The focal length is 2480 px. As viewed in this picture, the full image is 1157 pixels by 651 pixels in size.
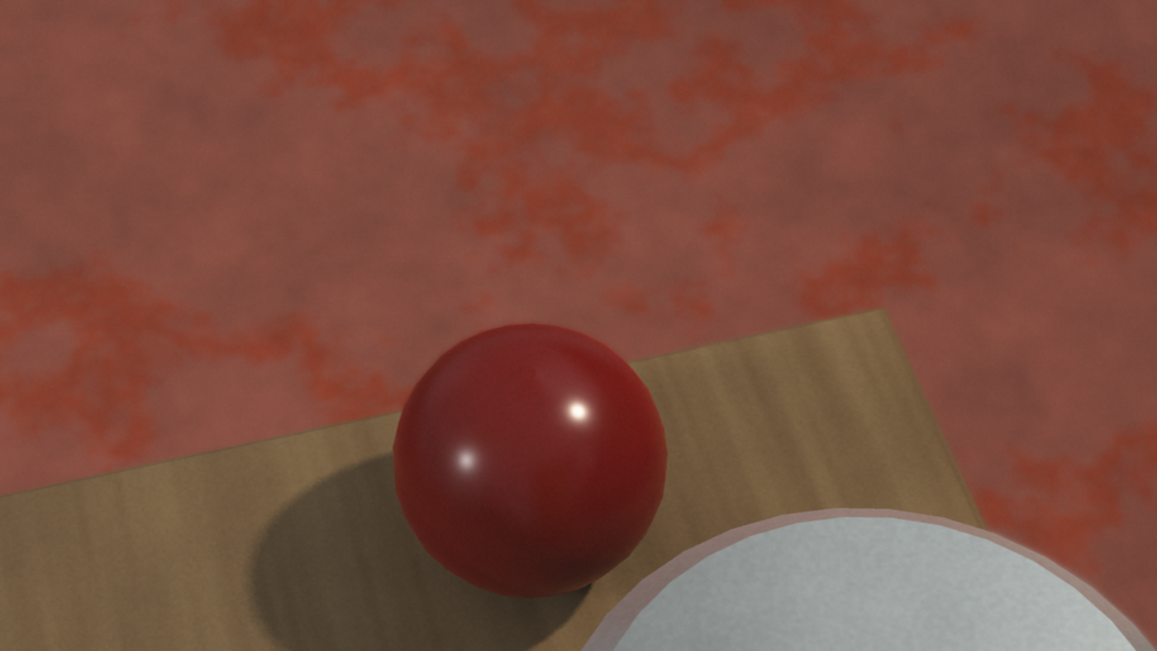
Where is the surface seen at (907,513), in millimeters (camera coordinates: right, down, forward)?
(35, 20, 261)

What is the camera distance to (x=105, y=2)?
1.62 m

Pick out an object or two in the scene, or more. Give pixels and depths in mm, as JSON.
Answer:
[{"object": "ball", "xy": [530, 460], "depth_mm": 365}]

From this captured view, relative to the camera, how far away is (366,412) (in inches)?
55.26

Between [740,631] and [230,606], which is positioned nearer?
[740,631]

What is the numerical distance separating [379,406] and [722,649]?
1.17m

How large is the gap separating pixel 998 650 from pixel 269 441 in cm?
19.4

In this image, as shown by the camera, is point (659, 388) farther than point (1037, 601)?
Yes

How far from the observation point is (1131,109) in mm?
1561

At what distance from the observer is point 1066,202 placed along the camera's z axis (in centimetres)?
151.0

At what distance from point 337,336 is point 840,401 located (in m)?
1.03

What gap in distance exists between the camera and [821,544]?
0.26m

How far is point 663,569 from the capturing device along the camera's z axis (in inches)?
10.10

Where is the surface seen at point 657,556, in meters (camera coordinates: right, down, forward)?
(0.013, 0.037, 0.401)

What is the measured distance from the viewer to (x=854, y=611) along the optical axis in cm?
25.0

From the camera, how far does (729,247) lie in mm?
1485

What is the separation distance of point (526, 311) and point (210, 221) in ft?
0.67
